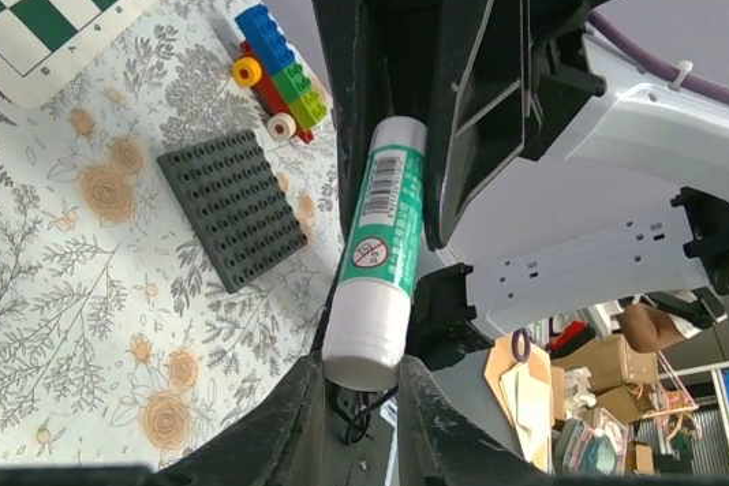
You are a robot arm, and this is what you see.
### Tell me how wide the glue stick @ (x=363, y=346) is. (Unit: cm) Tell me briefly.
Close to 1.9 centimetres.

### Compute the depth of the glue stick @ (x=363, y=346) in camera coordinates. (Unit: cm) Tell me briefly.
Estimated at 13.4 centimetres.

